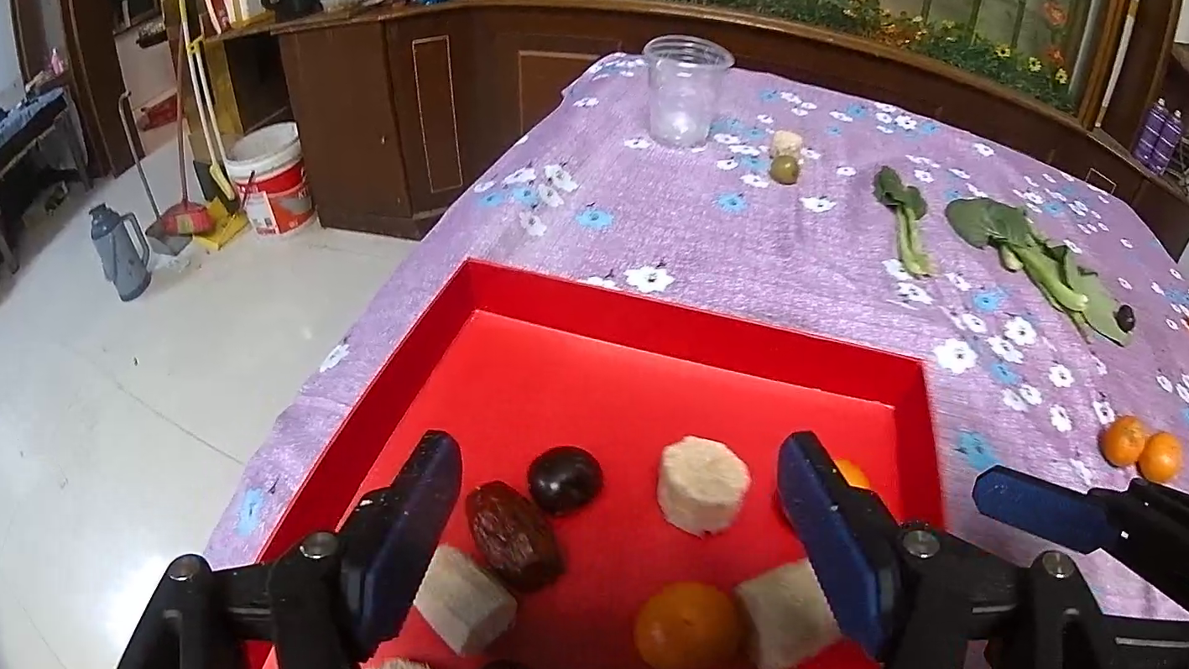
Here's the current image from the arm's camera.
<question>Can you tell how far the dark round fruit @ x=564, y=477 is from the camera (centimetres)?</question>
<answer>18.1 centimetres</answer>
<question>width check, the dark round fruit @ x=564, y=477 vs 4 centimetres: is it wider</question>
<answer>No</answer>
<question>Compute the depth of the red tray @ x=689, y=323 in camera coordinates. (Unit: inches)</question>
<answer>9.4 inches</answer>
